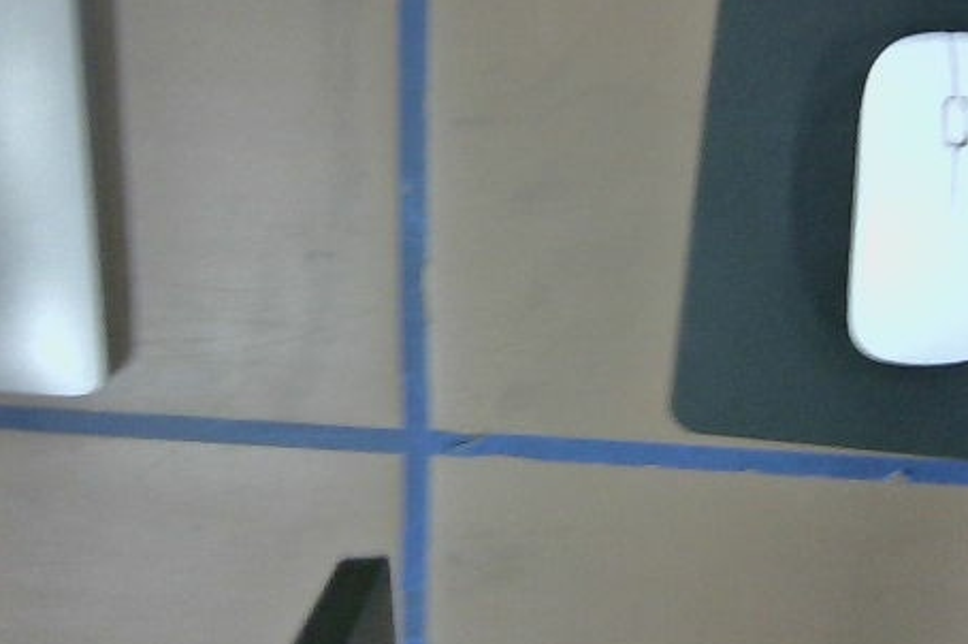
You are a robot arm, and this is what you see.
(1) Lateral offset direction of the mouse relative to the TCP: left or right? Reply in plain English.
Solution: The mouse? right.
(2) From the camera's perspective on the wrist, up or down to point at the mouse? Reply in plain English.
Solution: I'd say up.
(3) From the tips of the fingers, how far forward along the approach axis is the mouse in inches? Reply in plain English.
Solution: I'd say 6.3 inches.
